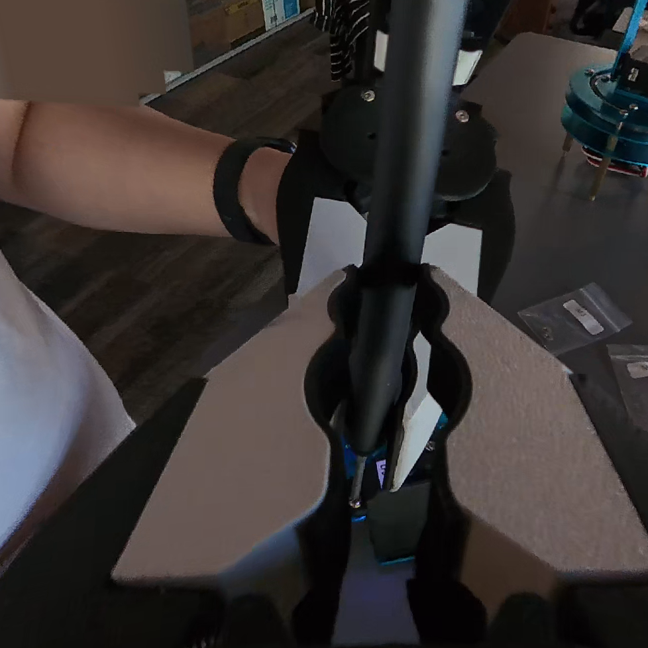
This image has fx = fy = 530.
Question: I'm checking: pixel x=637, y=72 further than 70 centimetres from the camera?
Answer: no

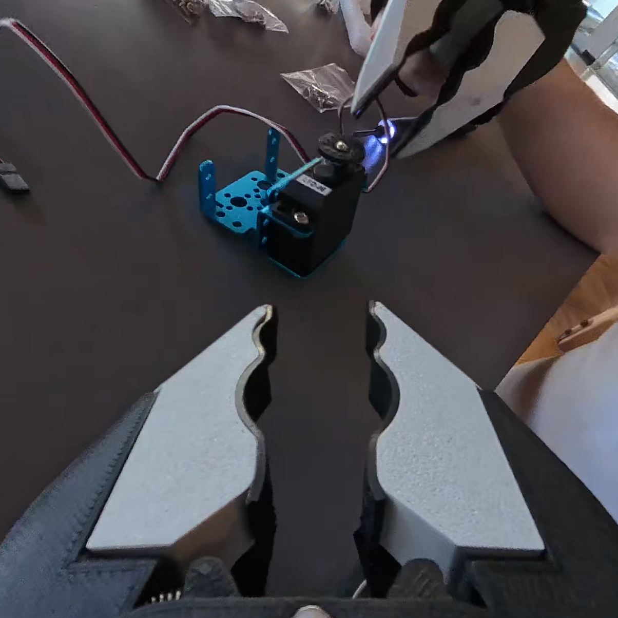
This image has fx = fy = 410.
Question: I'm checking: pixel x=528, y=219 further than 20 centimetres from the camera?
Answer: yes

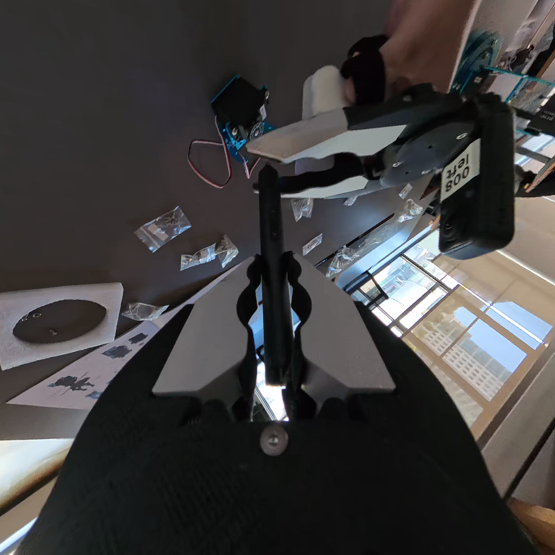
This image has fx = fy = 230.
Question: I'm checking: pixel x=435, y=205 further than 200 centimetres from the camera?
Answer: yes

